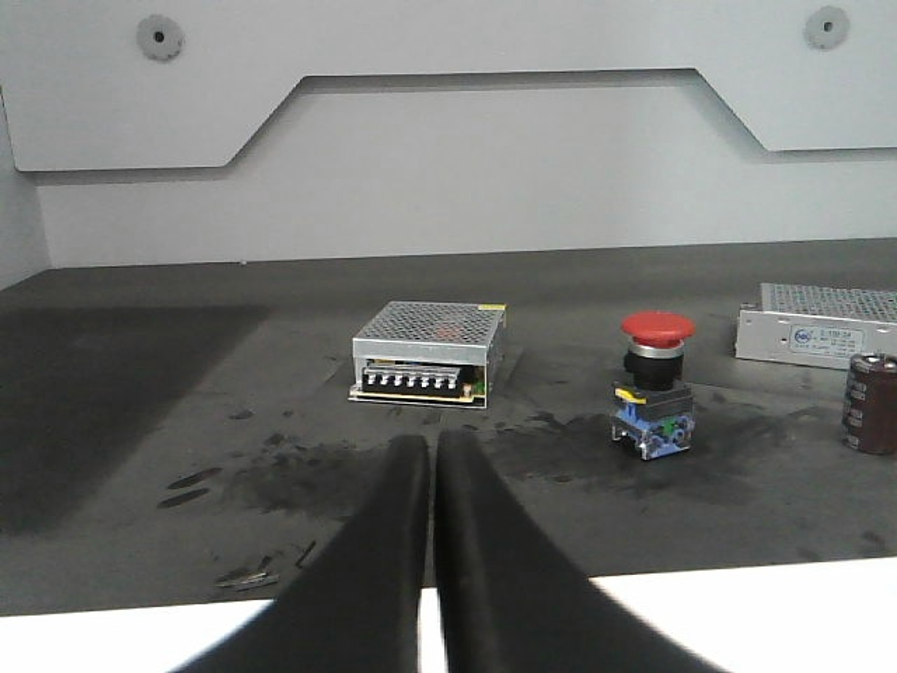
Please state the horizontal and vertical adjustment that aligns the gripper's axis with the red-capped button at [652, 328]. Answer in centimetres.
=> The gripper should go 12.4 centimetres right and 8.0 centimetres down.
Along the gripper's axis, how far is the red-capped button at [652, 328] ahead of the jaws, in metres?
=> I'd say 0.246 metres.
